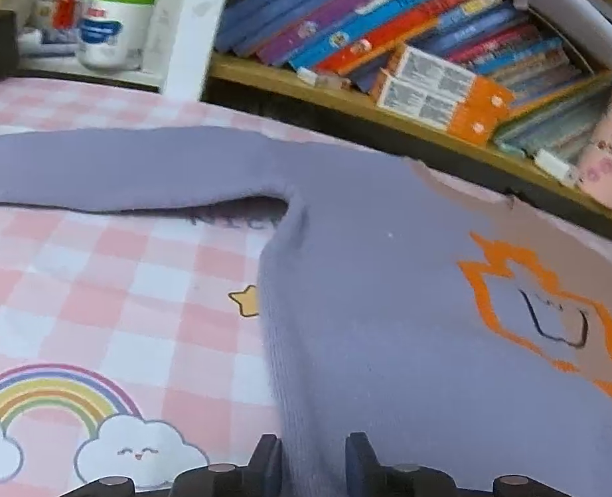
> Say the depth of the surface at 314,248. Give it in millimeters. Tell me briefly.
The distance from the camera to the surface at 314,248 is 276 millimeters.
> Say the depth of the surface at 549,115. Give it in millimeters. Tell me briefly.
The distance from the camera to the surface at 549,115 is 605 millimeters.
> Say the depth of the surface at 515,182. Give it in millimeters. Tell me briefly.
The distance from the camera to the surface at 515,182 is 617 millimeters.
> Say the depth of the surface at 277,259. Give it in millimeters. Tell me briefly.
The distance from the camera to the surface at 277,259 is 253 millimeters.
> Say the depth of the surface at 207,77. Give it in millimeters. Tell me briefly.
The distance from the camera to the surface at 207,77 is 495 millimeters.
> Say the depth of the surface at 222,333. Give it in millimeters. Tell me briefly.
The distance from the camera to the surface at 222,333 is 213 millimeters.
